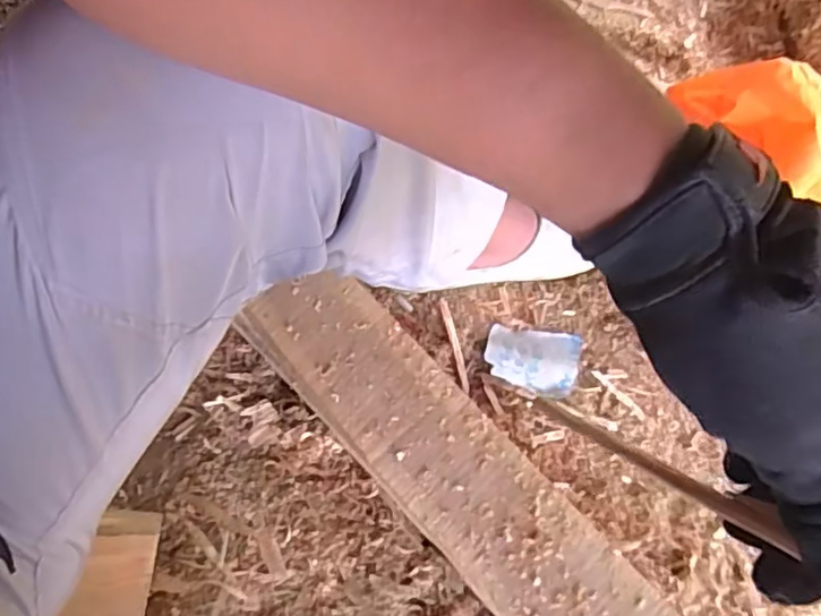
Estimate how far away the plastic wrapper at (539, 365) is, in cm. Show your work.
Edges: (483, 353), (579, 369)
True size ≈ 10.8 cm
Size in pixels = √((579 - 483)² + (369 - 353)²) = 97 px
Focal length ≈ 660 px
Depth = focal length · true size / size in pixels = 660 · 10.8 / 97 = 73.5 cm
